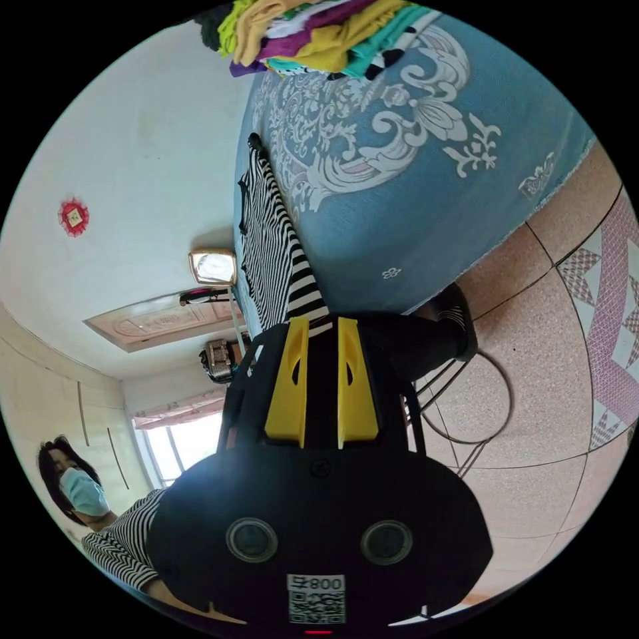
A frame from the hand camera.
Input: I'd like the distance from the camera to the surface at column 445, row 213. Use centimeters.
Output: approx. 13.6 centimeters
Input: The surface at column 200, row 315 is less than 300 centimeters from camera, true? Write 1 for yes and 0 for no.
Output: 1
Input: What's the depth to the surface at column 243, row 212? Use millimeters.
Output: approx. 703 millimeters
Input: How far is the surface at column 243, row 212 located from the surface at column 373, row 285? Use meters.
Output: approx. 0.757 meters
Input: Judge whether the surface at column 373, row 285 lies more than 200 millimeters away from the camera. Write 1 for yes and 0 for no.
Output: 1
